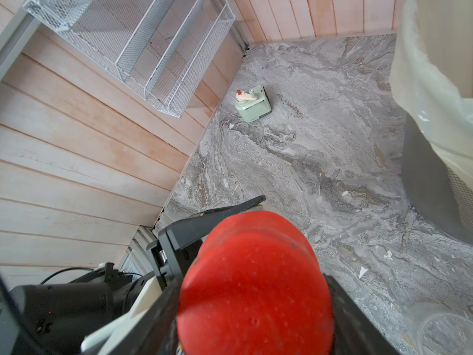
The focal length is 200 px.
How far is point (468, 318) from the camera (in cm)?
26.6
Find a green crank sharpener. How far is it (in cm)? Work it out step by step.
Location: (252, 105)
Opposite edges: (237, 109), (267, 96)
Size in pixels = sqrt((267 - 237)^2 + (109 - 96)^2) = 33 px
Actual size ≈ 8.6 cm
Depth = focal length * actual size / size in pixels = 200 * 8.6 / 33 = 52.1 cm
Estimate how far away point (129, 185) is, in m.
0.627
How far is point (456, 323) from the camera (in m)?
0.269
